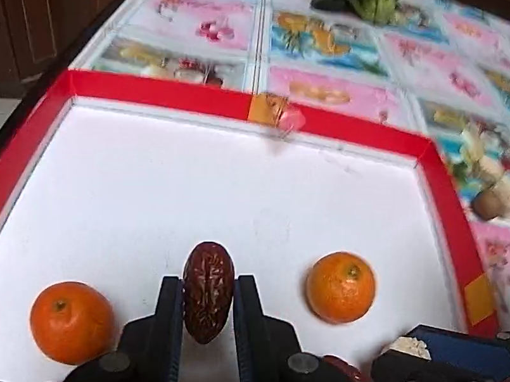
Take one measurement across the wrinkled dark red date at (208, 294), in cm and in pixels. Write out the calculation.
Actual size ≈ 3.4 cm
Edges: (208, 242), (208, 343)
Size in the image = 343 - 242 = 101 px
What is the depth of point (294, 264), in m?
0.19
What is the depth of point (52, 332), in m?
0.13
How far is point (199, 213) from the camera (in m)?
0.21
